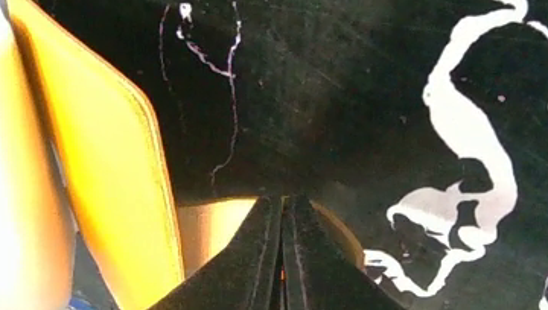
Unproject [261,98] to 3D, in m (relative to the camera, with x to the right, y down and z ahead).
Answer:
(-0.003, -0.013, 0.150)

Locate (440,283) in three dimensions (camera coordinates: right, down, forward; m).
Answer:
(0.041, 0.031, 0.162)

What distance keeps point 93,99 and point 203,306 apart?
69 millimetres

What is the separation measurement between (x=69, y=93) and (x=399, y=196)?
0.252 feet

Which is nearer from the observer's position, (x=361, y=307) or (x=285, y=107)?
(x=361, y=307)

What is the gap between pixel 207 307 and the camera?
8.3 cm

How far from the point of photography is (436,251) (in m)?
0.155

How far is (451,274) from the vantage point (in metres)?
0.158

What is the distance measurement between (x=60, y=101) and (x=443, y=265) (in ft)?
0.318

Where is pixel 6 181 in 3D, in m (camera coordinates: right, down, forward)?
(-0.060, 0.006, 0.149)

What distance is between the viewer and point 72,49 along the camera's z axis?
0.138 meters

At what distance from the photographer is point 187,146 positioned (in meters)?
0.178

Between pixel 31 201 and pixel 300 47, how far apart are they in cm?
7.3

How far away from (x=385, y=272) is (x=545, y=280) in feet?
0.135

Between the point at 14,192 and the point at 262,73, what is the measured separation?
62 millimetres

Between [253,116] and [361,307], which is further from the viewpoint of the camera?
[253,116]

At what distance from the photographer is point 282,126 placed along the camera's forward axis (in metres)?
0.153

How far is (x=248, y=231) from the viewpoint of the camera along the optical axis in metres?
0.116

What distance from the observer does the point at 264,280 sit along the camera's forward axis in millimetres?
94

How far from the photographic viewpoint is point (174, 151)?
184 mm
